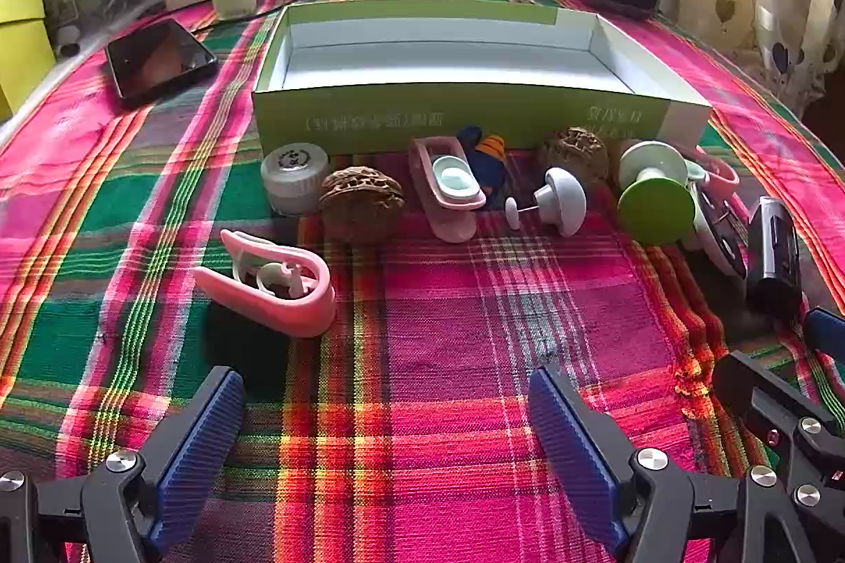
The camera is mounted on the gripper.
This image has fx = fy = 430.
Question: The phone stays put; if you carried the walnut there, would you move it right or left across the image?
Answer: left

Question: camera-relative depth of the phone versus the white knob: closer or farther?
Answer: farther

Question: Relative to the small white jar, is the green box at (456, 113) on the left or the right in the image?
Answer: right

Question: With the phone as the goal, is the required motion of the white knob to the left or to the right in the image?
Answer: left

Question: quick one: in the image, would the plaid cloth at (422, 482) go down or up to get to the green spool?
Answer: up

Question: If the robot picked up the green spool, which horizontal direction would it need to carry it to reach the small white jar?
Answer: left

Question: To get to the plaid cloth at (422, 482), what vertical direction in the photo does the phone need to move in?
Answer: down

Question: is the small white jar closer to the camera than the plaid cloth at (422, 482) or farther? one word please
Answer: farther

